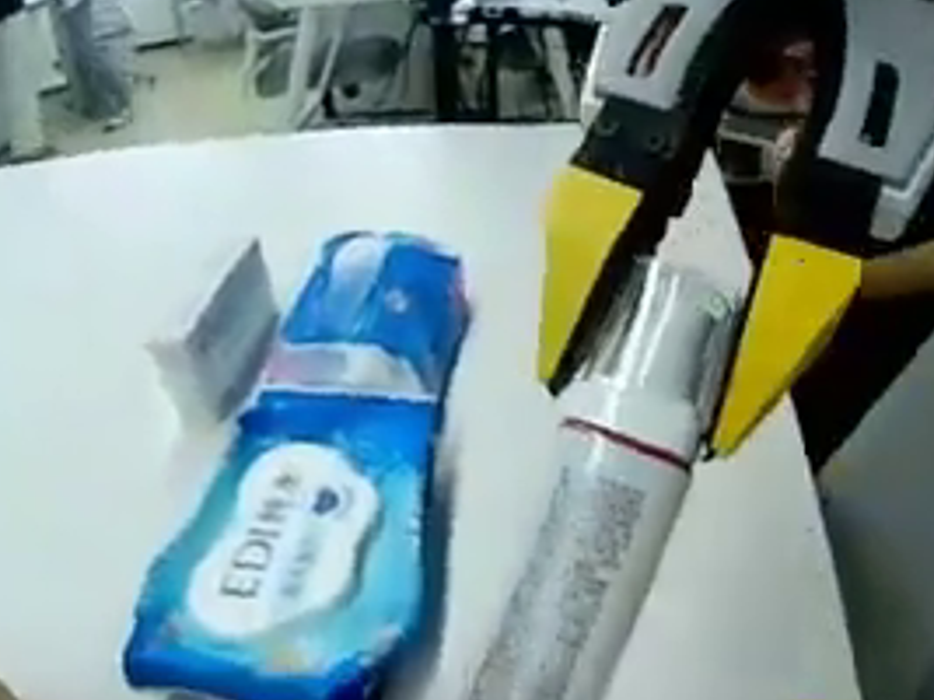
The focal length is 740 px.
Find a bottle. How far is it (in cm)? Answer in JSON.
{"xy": [638, 407], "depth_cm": 14.1}
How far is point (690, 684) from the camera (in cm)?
28.8
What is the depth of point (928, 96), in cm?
14.7
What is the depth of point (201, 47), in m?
4.168
